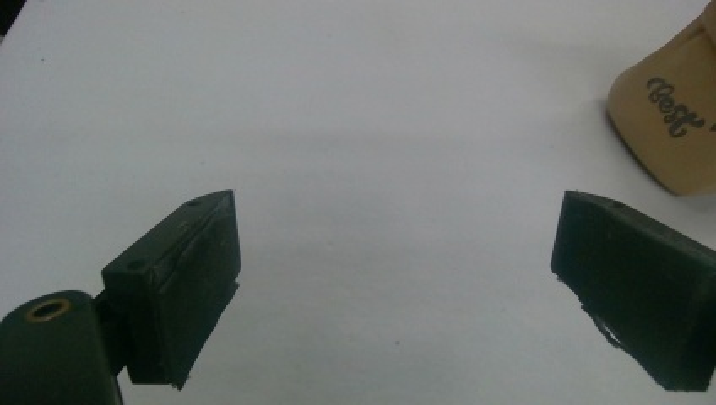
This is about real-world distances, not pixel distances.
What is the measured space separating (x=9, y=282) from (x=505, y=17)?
309 mm

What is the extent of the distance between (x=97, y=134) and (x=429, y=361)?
0.17 metres

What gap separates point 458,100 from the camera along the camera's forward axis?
0.681ft

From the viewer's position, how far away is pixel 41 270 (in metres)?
0.13

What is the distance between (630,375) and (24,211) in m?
0.24

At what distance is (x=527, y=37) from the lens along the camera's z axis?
0.25 m

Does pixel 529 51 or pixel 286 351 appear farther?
pixel 529 51

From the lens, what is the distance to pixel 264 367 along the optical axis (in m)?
0.12

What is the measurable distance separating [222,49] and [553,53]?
8.35 inches

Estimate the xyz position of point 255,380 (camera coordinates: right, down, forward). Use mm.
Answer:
(-34, 59, 121)

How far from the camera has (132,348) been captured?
0.210 ft

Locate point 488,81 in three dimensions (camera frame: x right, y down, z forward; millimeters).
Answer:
(79, -73, 220)

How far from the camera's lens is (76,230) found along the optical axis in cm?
14.1

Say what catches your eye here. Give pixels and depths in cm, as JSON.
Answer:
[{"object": "cup", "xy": [672, 127], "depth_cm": 17.3}]

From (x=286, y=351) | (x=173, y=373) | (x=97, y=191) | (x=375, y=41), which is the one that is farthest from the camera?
(x=375, y=41)

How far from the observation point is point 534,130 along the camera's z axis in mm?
203

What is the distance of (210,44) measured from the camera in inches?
8.12

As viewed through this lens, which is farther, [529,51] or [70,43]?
[529,51]
